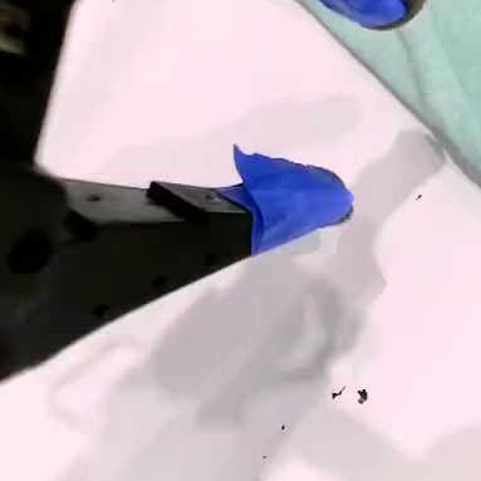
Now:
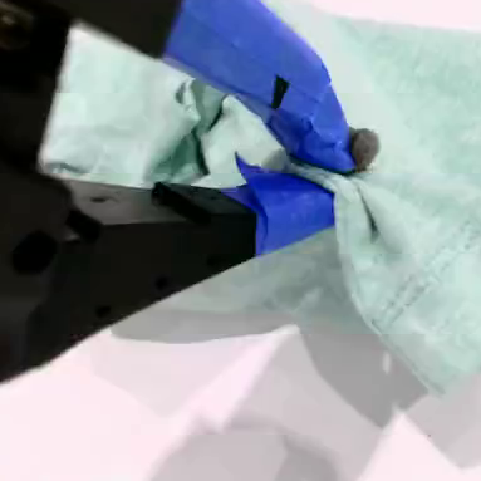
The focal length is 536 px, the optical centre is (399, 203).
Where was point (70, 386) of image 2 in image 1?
[137, 102]
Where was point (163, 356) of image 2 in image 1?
[239, 83]
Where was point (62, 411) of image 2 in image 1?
[128, 122]
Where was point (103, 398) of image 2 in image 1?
[173, 115]
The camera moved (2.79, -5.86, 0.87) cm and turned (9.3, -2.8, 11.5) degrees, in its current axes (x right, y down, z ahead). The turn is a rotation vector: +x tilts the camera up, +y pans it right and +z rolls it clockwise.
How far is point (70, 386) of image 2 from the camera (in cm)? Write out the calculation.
Match in image 1: (137, 102)
Lens distortion: too large to triangulate
Depth ≈ 19.1 cm
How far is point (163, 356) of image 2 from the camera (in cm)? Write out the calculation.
Match in image 1: (239, 83)
Lens distortion: too large to triangulate
Depth ≈ 17.9 cm
